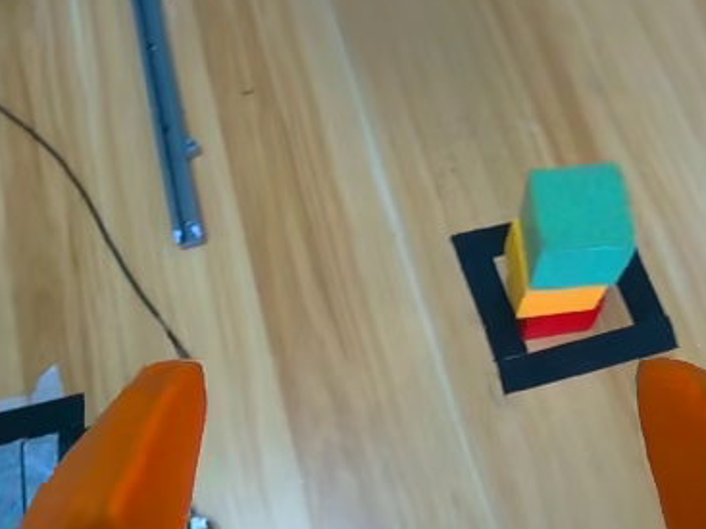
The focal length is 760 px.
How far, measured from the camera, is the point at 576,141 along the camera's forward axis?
47.3 cm

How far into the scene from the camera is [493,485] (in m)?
0.388

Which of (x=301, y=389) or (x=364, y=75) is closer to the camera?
(x=301, y=389)

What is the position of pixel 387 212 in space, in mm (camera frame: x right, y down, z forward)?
(21, -31, 463)

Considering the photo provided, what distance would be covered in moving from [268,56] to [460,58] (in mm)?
127

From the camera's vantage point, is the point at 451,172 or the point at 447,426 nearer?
the point at 447,426

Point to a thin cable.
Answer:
(70, 176)

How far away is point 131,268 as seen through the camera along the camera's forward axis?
46.1 cm

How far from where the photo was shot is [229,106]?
505mm

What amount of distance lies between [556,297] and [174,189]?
9.39 inches

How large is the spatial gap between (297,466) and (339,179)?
178 millimetres

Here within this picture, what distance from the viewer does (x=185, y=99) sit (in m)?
0.510

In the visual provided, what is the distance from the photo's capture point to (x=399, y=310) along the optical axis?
0.435m

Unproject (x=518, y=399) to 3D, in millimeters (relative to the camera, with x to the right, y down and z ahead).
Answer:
(91, 74, 406)

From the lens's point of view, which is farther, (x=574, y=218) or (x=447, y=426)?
(x=447, y=426)

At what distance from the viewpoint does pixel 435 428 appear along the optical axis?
40.4 cm

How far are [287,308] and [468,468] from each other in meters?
0.138

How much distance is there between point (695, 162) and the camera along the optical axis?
0.459m

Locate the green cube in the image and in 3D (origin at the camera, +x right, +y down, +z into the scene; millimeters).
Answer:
[576,226], at (94, -16, 316)
